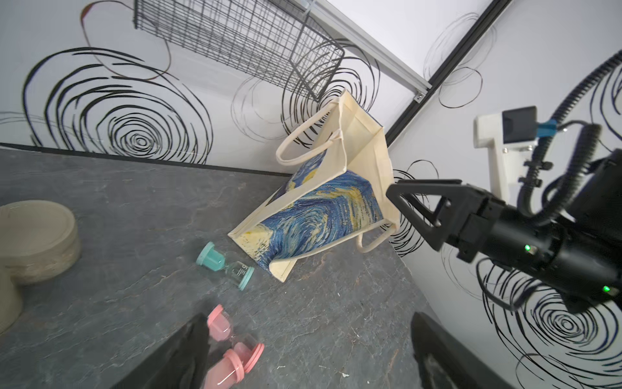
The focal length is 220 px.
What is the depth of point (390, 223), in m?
0.39
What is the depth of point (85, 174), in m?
0.41
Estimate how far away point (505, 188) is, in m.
0.21
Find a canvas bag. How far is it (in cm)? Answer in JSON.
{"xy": [340, 174], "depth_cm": 33.0}
